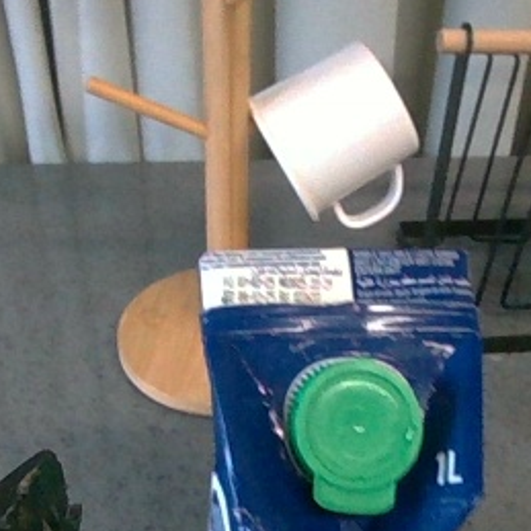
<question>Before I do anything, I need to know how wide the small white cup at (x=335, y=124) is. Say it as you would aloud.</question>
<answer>seven centimetres</answer>
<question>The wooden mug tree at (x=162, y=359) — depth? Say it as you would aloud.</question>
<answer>forty-six centimetres</answer>
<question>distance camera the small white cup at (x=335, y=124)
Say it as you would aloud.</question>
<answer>forty centimetres</answer>
